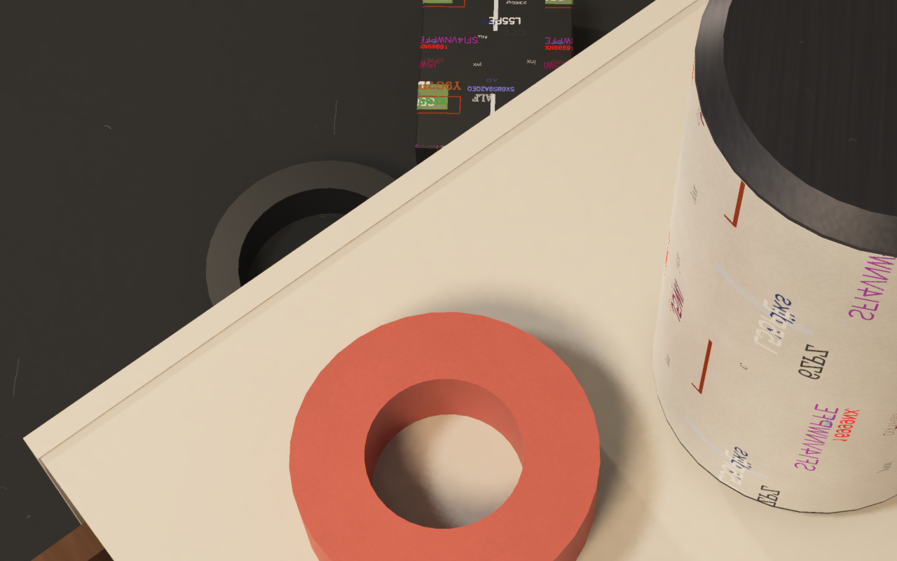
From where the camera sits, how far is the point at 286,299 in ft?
1.323

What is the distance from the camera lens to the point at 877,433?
0.333 metres

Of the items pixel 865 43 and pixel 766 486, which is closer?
pixel 865 43

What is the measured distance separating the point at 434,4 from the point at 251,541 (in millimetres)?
525

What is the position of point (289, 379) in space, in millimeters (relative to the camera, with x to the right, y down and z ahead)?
(-34, 21, 395)

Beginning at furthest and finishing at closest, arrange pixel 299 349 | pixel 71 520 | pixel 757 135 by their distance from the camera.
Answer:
pixel 71 520 → pixel 299 349 → pixel 757 135

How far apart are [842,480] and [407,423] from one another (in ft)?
0.300

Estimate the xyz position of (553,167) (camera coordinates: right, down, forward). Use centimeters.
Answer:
(2.4, -2.6, 41.6)

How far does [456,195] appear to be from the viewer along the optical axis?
1.356ft

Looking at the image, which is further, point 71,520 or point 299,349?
point 71,520

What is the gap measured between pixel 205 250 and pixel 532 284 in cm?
46.4

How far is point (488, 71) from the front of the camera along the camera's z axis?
2.790 ft

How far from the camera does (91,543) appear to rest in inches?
16.21

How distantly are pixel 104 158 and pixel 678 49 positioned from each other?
49.4cm

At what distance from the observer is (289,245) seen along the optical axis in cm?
84.7

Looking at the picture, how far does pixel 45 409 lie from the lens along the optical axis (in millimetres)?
815

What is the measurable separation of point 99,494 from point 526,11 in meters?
0.521

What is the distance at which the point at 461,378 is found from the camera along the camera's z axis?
37.2 centimetres

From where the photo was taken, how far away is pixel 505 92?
84.5cm

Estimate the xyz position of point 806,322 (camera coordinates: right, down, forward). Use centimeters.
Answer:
(5.8, 0.7, 29.8)

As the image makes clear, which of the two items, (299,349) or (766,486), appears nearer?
(766,486)

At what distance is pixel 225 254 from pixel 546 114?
41.7 centimetres

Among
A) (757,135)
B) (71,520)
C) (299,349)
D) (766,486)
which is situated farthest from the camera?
(71,520)
